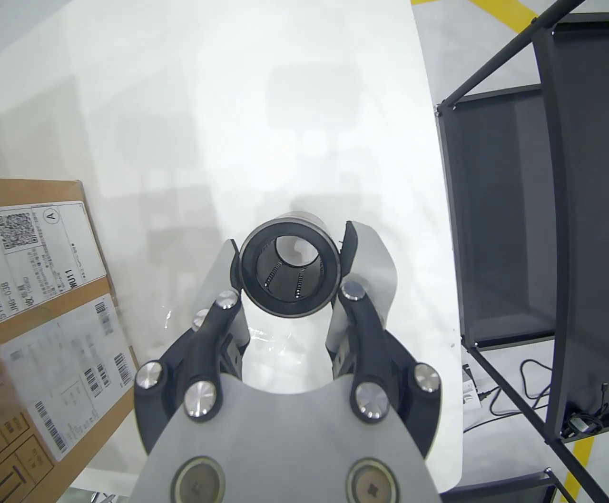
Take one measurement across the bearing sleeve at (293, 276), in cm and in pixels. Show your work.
Real size ≈ 5.1 cm
Edge pixels: (267, 222), (312, 313)
Apparent size = √((312 − 267)² + (313 − 222)²) = 102 px
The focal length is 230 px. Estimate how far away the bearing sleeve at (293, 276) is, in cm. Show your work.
Distance = focal length × real size ÷ apparent size = 230 × 5.1 ÷ 102 = 11.5 cm
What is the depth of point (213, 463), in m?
0.047
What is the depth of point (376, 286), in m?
0.089
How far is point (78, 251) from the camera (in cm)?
20.2
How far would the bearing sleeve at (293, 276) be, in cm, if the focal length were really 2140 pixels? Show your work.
Distance = focal length × real size ÷ apparent size = 2140 × 5.1 ÷ 102 = 107.0 cm
